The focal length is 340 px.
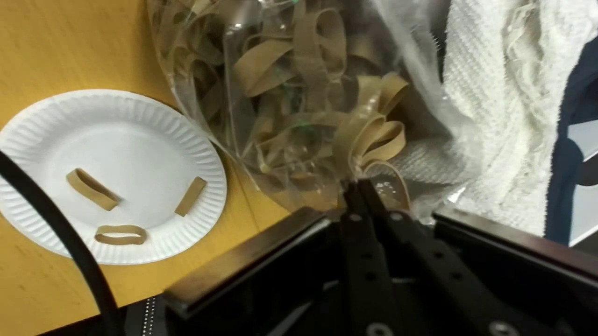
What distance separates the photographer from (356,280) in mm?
84

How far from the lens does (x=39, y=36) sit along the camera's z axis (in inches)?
11.24

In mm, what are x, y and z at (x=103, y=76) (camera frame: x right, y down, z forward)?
(-178, -84, 314)

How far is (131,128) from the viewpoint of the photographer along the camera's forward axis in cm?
34.3

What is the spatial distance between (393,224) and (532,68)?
22.2 cm

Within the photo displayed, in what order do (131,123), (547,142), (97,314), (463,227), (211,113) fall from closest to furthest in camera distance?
1. (463,227)
2. (211,113)
3. (547,142)
4. (131,123)
5. (97,314)

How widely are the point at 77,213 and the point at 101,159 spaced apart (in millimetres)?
77

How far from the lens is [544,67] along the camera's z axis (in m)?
0.255

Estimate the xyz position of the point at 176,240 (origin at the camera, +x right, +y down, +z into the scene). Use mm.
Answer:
(-150, 89, 423)

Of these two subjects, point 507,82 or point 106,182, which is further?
point 106,182

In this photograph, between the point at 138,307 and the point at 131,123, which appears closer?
the point at 131,123

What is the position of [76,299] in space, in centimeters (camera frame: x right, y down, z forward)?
(-29.4, 17.4, 45.5)

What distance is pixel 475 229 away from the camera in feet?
0.371

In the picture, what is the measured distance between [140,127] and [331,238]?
288 mm

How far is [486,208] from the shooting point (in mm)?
260

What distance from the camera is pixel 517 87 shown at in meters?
0.256

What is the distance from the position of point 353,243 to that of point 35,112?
0.335 m

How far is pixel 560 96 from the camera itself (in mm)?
271

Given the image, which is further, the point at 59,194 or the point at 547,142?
the point at 59,194

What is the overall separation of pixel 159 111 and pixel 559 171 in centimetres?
40.2

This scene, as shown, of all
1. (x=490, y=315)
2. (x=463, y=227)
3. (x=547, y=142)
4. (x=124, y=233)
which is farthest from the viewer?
(x=124, y=233)

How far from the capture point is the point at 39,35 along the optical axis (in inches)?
11.24

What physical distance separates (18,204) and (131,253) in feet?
0.416
